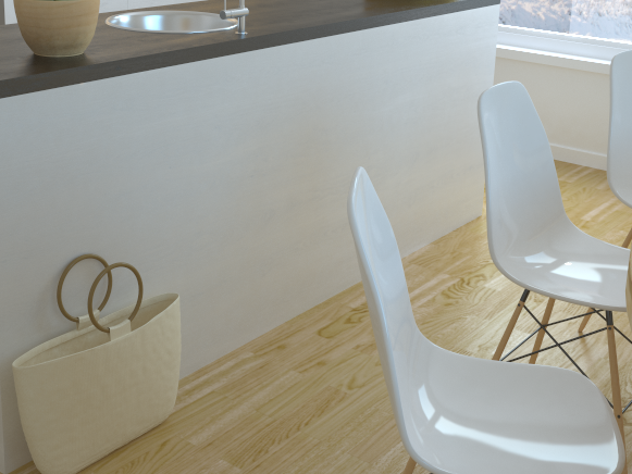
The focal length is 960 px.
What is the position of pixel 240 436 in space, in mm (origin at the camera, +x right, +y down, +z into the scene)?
(-192, 507, 2543)

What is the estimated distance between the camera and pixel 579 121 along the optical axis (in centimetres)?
485

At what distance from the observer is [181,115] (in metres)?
2.51

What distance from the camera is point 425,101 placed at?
139 inches

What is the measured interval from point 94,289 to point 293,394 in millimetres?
736

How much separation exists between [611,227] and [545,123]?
105 cm

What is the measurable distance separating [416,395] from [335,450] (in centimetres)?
72

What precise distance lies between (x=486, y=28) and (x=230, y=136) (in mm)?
1530

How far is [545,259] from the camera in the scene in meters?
2.52

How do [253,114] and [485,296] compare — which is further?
[485,296]

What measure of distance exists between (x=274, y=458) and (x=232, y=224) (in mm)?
687

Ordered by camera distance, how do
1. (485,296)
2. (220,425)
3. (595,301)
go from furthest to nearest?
(485,296), (220,425), (595,301)

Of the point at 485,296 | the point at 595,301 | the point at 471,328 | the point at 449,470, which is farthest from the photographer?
the point at 485,296

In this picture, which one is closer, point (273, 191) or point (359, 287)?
point (273, 191)

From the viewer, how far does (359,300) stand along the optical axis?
332 cm

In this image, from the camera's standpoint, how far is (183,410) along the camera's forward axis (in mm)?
2646

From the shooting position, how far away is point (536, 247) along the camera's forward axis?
2.54 metres

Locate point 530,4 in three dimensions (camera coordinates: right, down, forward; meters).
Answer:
(1.12, -1.21, 4.92)

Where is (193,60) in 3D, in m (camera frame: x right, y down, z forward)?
(-0.32, -0.46, 2.49)

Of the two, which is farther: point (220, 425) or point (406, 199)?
point (406, 199)

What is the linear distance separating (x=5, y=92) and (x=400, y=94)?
1645mm

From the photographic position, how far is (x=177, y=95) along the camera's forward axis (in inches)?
97.6

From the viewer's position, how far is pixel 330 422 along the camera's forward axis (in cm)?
262
